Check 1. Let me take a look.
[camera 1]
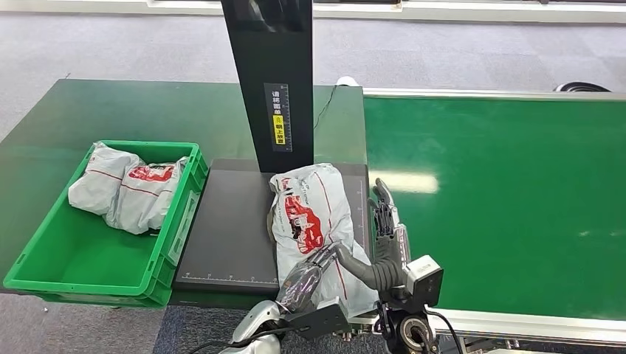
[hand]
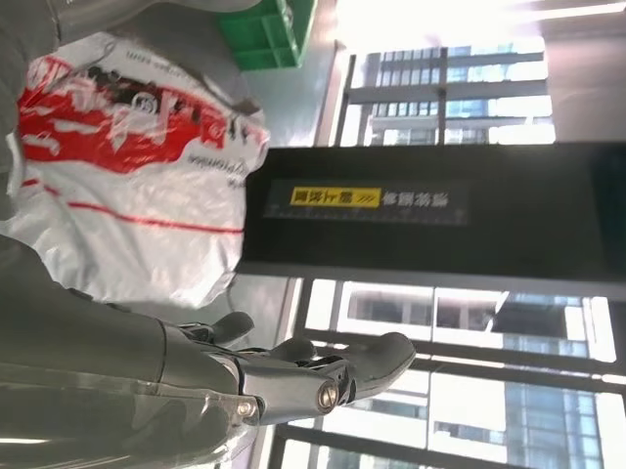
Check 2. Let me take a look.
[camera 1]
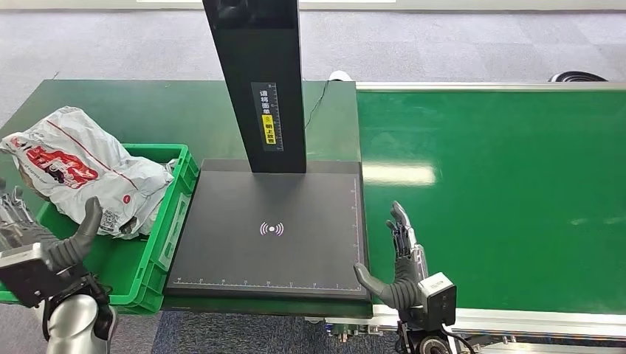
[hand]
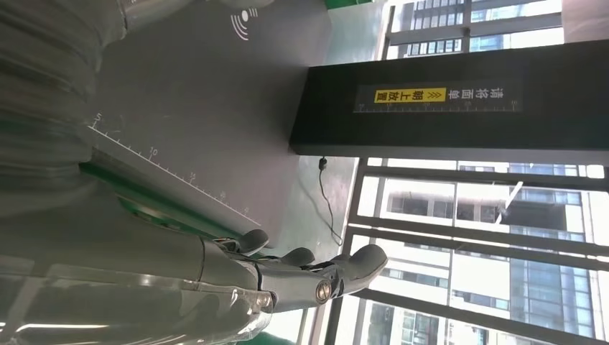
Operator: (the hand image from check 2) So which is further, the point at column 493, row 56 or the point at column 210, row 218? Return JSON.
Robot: {"result": "point at column 493, row 56"}
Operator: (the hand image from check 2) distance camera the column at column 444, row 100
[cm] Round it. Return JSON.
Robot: {"result_cm": 26}
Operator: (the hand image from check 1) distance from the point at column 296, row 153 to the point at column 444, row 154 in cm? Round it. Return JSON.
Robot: {"result_cm": 11}
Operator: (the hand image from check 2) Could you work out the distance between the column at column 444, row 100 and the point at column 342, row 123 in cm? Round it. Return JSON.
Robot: {"result_cm": 9}
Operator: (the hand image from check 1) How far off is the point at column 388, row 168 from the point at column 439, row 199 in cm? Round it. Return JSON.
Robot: {"result_cm": 4}
